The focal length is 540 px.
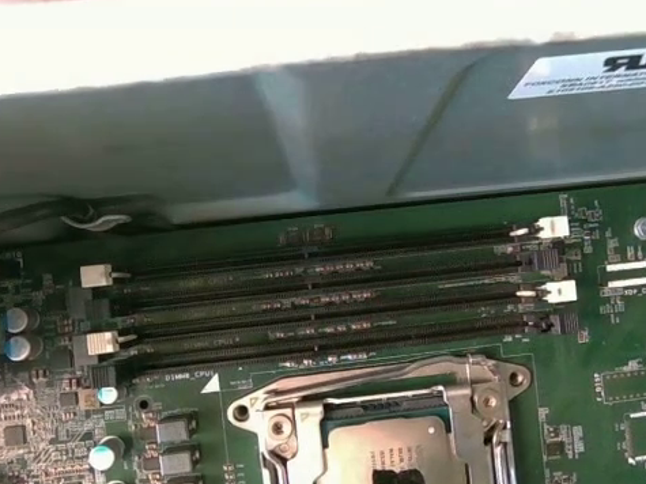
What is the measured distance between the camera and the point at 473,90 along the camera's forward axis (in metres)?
0.084

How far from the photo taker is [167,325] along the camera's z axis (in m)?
0.184

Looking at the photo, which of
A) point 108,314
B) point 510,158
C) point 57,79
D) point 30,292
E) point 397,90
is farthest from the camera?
point 30,292

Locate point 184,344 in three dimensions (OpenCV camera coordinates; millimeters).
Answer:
(-47, 35, 184)

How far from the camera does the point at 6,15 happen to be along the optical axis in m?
0.037

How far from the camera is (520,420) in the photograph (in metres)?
0.180

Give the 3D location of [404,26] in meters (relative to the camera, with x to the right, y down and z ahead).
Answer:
(0.005, -0.014, 0.036)

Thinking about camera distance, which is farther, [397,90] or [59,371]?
[59,371]

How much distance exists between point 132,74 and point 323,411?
0.154 meters

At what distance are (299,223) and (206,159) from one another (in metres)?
0.067

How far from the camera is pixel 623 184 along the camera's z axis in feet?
0.614

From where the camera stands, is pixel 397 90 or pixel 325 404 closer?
pixel 397 90

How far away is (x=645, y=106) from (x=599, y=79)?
0.025 metres

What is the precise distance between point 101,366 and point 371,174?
0.101 m

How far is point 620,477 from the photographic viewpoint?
0.178m

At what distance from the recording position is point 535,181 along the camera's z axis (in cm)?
17.9

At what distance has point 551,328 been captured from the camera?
16.8cm

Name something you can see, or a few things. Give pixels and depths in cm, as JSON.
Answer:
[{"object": "case wall", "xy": [337, 132], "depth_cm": 10.3}, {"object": "silvery cpu cover", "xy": [475, 435], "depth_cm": 17.3}]
